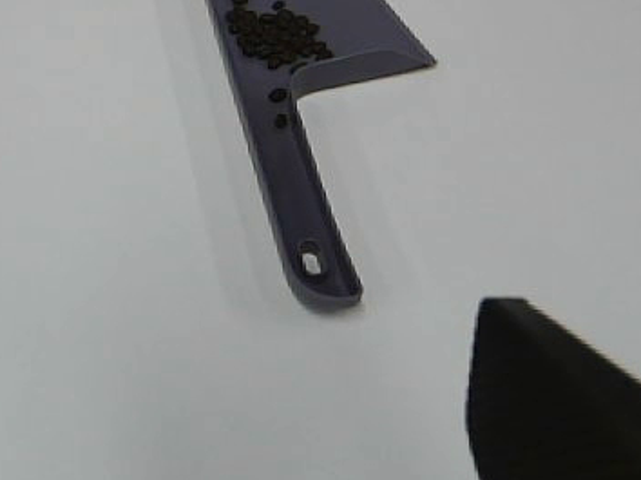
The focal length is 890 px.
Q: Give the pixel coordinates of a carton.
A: This image doesn't seem to have a carton in it.
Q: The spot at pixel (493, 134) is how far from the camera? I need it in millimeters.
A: Close to 464 mm.
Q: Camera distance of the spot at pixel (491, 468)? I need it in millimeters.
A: That's 122 mm.
